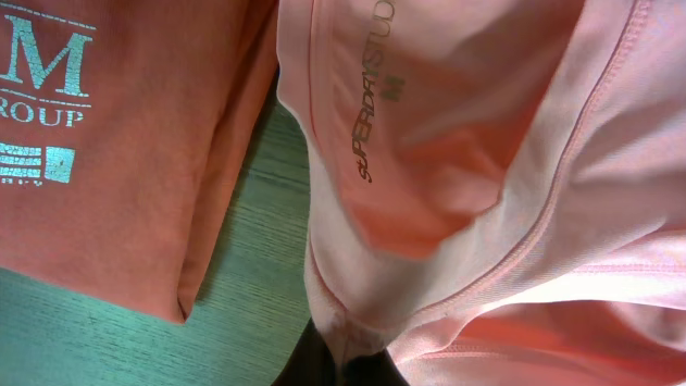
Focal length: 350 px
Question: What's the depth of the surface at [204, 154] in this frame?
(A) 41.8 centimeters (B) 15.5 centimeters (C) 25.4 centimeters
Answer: (B)

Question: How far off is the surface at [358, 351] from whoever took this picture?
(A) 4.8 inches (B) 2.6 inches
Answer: (B)

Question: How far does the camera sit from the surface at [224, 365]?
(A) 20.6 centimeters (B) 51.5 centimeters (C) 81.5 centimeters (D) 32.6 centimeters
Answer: (A)

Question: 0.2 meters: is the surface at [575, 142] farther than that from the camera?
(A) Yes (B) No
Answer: (B)

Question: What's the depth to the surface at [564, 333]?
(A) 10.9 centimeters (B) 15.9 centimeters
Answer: (B)

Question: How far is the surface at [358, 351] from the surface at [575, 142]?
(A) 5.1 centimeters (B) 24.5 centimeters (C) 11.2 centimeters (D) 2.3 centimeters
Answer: (C)

